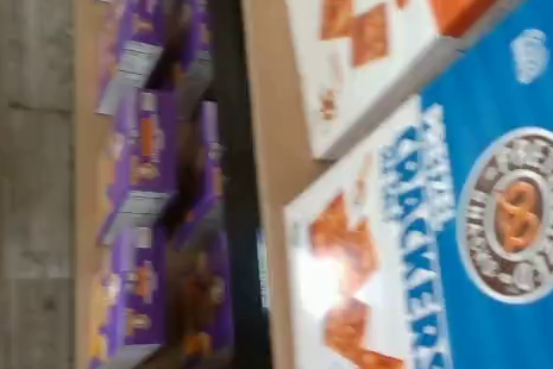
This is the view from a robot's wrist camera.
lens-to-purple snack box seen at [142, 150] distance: 85.9 cm
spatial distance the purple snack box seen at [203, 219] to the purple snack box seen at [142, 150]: 13.3 cm
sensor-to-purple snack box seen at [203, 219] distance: 95.0 cm
